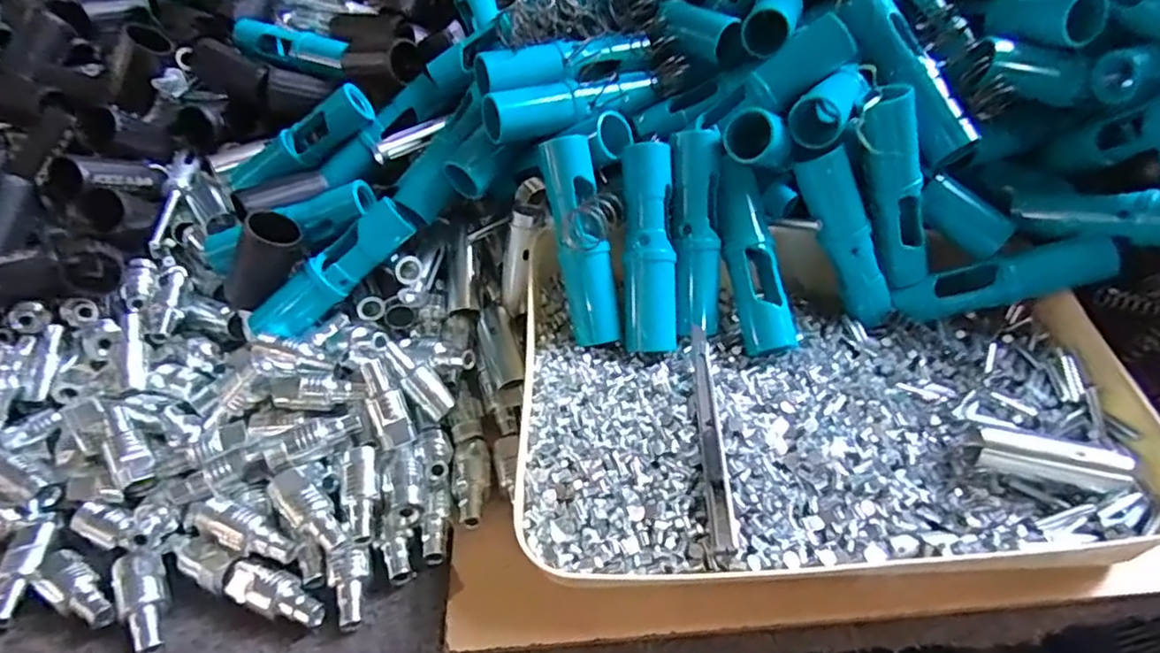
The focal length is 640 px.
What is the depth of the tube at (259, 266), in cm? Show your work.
Opposite edges: (279, 213), (248, 310)
Physical span ≈ 6.5 cm
Span in the image = sqrt((279 - 248)^2 + (310 - 213)^2) = 102 px
Distance from the camera = focal length * physical span / span in the image = 640 * 6.5 / 102 = 40.8 cm
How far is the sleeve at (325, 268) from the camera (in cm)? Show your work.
Opposite edges: (266, 335), (400, 208)
Physical span ≈ 11.9 cm
Span in the image = sqrt((400 - 266)^2 + (335 - 208)^2) = 185 px
Distance from the camera = focal length * physical span / span in the image = 640 * 11.9 / 185 = 41.2 cm
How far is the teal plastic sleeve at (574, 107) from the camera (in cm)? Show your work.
Opposite edges: (481, 119), (653, 92)
Physical span ≈ 11.1 cm
Span in the image = sqrt((653 - 481)^2 + (119 - 92)^2) = 174 px
Distance from the camera = focal length * physical span / span in the image = 640 * 11.1 / 174 = 40.8 cm
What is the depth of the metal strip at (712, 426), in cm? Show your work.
Opposite edges: (695, 327), (726, 553)
Physical span ≈ 11.7 cm
Span in the image = sqrt((726 - 695)^2 + (553 - 327)^2) = 228 px
Distance from the camera = focal length * physical span / span in the image = 640 * 11.7 / 228 = 32.8 cm
